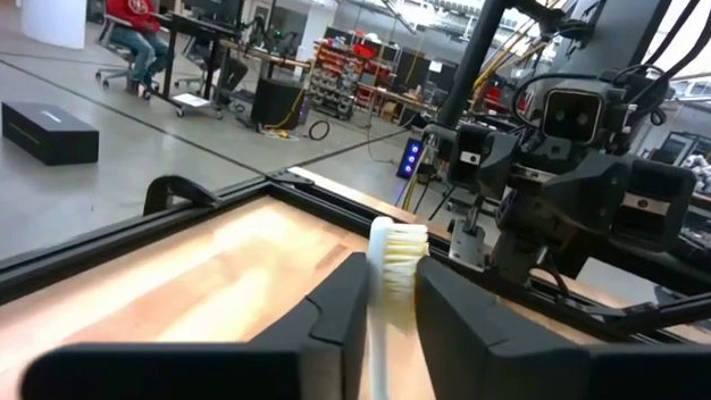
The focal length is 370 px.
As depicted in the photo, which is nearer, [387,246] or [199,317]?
[387,246]

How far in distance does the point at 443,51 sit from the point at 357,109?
143.7 cm

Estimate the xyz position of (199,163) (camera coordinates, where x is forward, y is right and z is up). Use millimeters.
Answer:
(2868, -1219, 288)

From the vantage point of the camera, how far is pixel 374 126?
556.1 cm

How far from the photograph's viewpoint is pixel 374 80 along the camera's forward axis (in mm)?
4953

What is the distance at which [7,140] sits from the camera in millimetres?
2292

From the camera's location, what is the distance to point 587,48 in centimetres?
84.5

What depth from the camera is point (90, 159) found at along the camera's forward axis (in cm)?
234.8

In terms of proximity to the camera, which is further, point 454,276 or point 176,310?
point 176,310

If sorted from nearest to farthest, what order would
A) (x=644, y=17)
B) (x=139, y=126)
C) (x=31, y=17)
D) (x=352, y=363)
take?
(x=352, y=363) < (x=644, y=17) < (x=139, y=126) < (x=31, y=17)

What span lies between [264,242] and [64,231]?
1766 mm

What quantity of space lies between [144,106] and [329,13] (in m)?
2.65

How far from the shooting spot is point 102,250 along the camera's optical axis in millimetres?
316

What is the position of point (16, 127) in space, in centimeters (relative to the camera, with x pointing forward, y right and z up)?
(225.6, -209.3, 44.5)

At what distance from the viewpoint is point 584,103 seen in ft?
1.00

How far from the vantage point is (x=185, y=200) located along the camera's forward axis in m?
0.43

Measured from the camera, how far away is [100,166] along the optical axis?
7.715ft

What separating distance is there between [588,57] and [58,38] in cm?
567.5

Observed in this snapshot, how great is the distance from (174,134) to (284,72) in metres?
1.88

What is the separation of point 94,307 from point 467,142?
351 millimetres

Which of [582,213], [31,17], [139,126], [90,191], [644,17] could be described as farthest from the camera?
[31,17]

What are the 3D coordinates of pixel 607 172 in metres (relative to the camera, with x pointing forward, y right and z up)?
(0.270, 0.187, 0.021)

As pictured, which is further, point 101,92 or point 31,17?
point 31,17
